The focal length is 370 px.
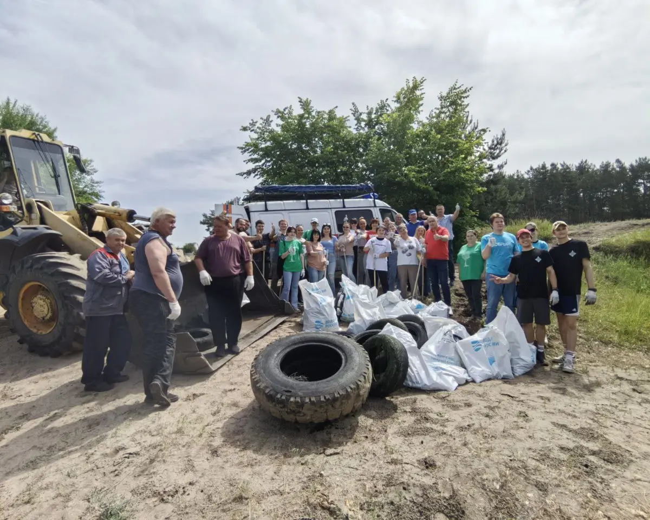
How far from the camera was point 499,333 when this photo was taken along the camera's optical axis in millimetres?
4180

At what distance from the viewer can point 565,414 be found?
10.3 feet

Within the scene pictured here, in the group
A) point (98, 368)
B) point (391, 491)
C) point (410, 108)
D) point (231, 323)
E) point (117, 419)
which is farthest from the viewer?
point (410, 108)

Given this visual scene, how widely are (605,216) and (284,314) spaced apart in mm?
46254

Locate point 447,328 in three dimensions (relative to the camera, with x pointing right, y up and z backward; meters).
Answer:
(1.42, -0.80, -4.28)

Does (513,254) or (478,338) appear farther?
(513,254)

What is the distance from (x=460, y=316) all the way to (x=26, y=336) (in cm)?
652

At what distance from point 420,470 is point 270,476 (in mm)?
957

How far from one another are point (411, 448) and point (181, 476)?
156 centimetres

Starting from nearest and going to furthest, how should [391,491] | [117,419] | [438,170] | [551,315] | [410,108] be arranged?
[391,491] → [117,419] → [551,315] → [438,170] → [410,108]

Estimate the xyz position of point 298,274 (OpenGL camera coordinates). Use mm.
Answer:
(-474, -269, -6648)

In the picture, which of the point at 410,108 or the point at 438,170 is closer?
the point at 438,170

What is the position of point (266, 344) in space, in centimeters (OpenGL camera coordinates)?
(-80, -115, -502)

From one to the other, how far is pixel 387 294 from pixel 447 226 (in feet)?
9.35

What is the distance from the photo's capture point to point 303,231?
8.32m

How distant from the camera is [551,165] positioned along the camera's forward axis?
4597 cm

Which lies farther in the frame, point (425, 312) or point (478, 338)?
point (425, 312)

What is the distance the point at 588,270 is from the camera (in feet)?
14.3

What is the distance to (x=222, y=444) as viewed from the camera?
276 cm

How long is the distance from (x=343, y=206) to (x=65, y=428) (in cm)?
703

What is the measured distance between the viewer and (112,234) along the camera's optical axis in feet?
13.2

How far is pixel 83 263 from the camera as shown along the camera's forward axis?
4922 mm

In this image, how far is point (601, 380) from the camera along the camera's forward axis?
4.08 metres
